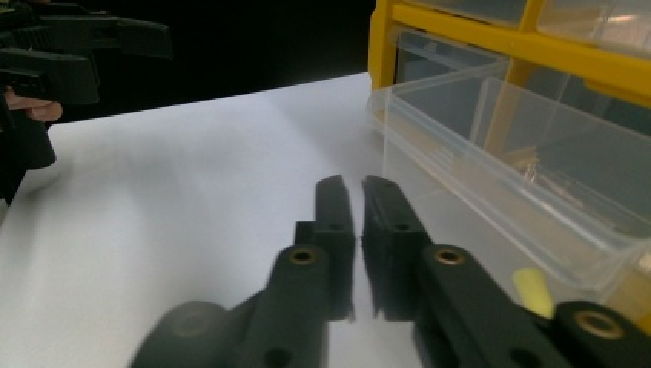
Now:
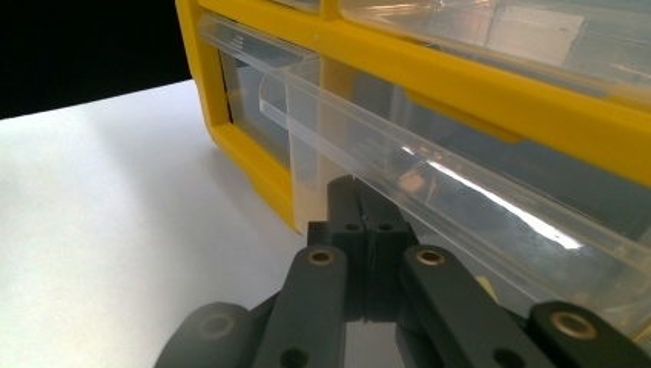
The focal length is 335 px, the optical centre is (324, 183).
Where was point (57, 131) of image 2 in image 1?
[252, 109]
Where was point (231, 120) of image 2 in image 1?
hidden
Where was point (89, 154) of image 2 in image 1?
[279, 126]
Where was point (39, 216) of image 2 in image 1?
[260, 164]
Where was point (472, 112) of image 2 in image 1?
[648, 95]
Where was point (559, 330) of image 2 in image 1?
on the gripper
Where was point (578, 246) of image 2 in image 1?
out of view
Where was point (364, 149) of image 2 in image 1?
[552, 120]
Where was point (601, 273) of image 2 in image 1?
out of view
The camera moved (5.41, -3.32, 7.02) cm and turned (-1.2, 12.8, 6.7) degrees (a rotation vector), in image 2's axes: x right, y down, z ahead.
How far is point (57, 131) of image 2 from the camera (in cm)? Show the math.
In image 1: (252, 109)
Lens distortion: small
With the camera's turn undone = (252, 109) rotated by (1.2, -12.8, -6.7) degrees = (158, 110)
Shift in x = 158 - 57 = 101 px
Pixels from centre = 158 - 324 = -166 px
Depth = (focal length · move right - pixels from centre · move ahead) / shift = (335 · 5.41 - (-166) · 7.02) / 101 = (1812.35 - (-1165.32)) / 101 = 2977.67 / 101 = 29.5 cm
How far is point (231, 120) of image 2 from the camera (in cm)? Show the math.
In image 1: hidden, so can't triangulate
Estimated depth ≈ 25.5 cm
